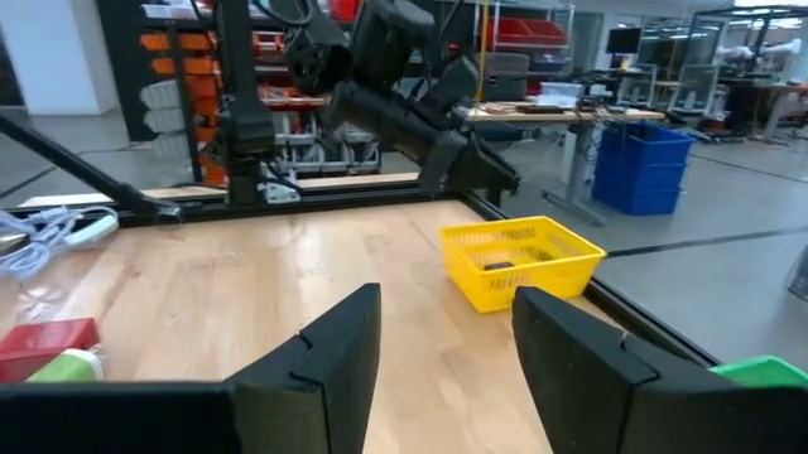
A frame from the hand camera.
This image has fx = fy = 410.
Hey, is the green basket at <764, 371> at most 19 cm away from the gripper's fingertips if you measure in a straight line?
A) Yes
B) No
Answer:
B) No
Toward the green basket at <764, 371>: must the red plug block at <34, 342> shift left or right in the frame?
A) right
B) left
Answer:
A) right
